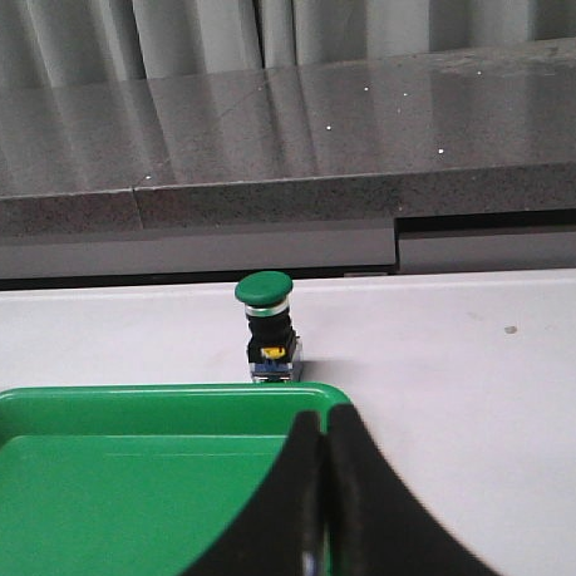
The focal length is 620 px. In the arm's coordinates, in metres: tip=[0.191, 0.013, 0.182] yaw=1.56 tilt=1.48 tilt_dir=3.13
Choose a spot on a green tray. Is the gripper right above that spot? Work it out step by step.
Green tray: pixel (74, 495)
Where the gripper would land: below the picture
Gap right in the picture ≈ -0.164 m
Gap up in the picture ≈ 0.180 m
Picture right, in the arm's axes = (cos(yaw), sin(yaw)) = (cos(1.56), sin(1.56)) = (0.011, 1.000)
Picture up, in the arm's axes = (-sin(yaw), cos(yaw)) = (-1.000, 0.011)
Move = gap right × picture right + gap up × picture up = -0.164 × (0.011, 1.000) + 0.180 × (-1.000, 0.011) = (-0.182, -0.162) m
Target = tip + move = (0.191, 0.013) + (-0.182, -0.162) = (0.009, -0.149) m
Distance to move = √((-0.182)² + (-0.162)²) = 0.244 m
Lined up (within 0.02 m)? 0.244 ≥ 0.02, so no
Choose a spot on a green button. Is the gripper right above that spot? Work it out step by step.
Green button: pixel (261, 289)
Where the gripper would land: below the picture
Gap right in the picture ≈ -0.051 m
Gap up in the picture ≈ 0.265 m
Picture right, in the arm's axes = (cos(yaw), sin(yaw)) = (cos(1.56), sin(1.56)) = (0.011, 1.000)
Picture up, in the arm's axes = (-sin(yaw), cos(yaw)) = (-1.000, 0.011)
Move = gap right × picture right + gap up × picture up = -0.051 × (0.011, 1.000) + 0.265 × (-1.000, 0.011) = (-0.266, -0.048) m
Target = tip + move = (0.191, 0.013) + (-0.266, -0.048) = (-0.075, -0.035) m
Distance to move = √((-0.266)² + (-0.048)²) = 0.270 m
Lined up (within 0.02 m)? 0.270 ≥ 0.02, so no
